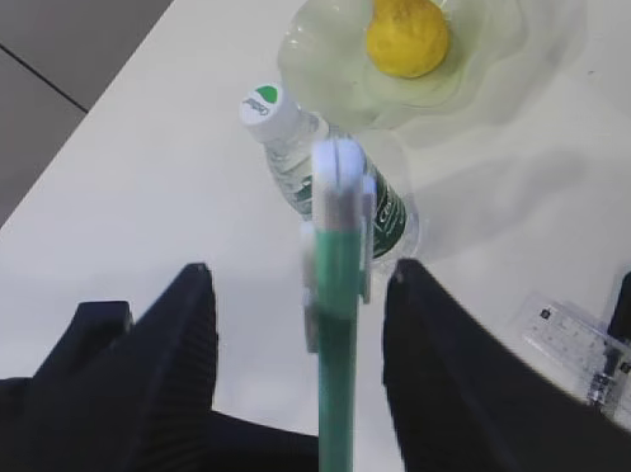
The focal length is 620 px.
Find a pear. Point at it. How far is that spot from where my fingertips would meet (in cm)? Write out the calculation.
Where the fingertips would meet: pixel (294, 278), depth ~ 12.1 cm
Pear: pixel (406, 33), depth ~ 50.9 cm
Ahead = object depth - fingertip depth = 50.9 - 12.1 = 38.8 cm
Right of the fingertips ~ 8.8 cm
Down from the fingertips ~ -11.9 cm
Straight-line distance = sqrt(ahead**2 + right**2 + down**2) = sqrt(38.8**2 + 8.8**2 + (-11.9)**2) = 41.5 cm
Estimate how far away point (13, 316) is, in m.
0.681
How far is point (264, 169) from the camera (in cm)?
59.6
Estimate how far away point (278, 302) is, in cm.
50.2
